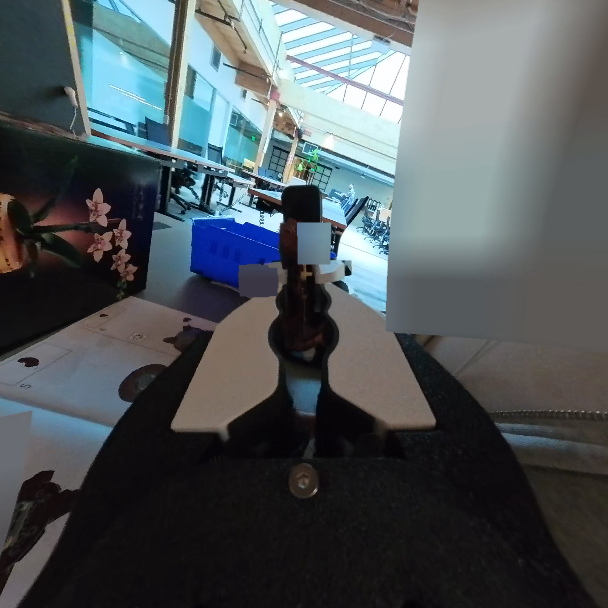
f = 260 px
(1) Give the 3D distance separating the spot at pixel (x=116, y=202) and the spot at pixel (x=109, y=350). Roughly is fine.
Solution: 16 cm
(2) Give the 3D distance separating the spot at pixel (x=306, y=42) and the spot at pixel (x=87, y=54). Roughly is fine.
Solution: 358 cm
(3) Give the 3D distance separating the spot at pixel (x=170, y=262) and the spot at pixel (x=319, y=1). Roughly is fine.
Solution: 438 cm
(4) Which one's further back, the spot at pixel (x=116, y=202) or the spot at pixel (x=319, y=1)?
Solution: the spot at pixel (x=319, y=1)
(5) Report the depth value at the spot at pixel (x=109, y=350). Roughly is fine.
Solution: 27 cm
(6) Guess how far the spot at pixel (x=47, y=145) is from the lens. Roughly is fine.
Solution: 20 cm
